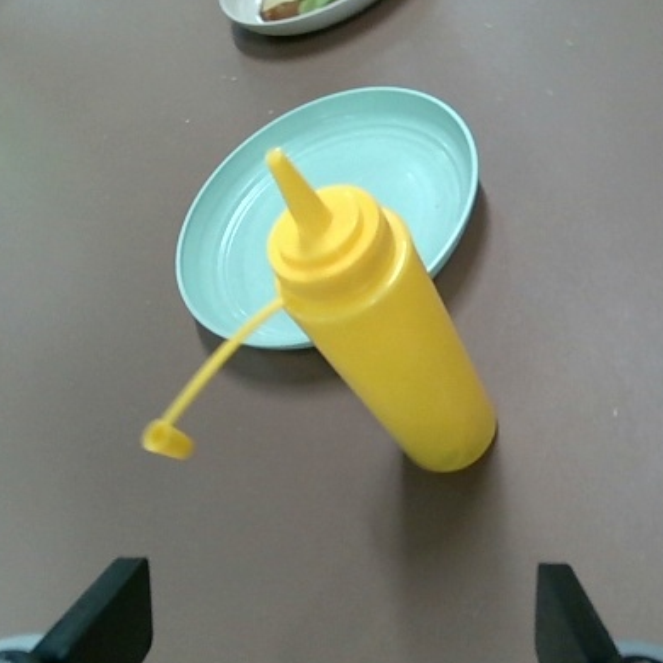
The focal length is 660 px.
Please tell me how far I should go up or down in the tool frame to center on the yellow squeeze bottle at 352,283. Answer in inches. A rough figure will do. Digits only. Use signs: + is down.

-3

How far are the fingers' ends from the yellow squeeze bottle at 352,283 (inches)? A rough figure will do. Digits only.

3

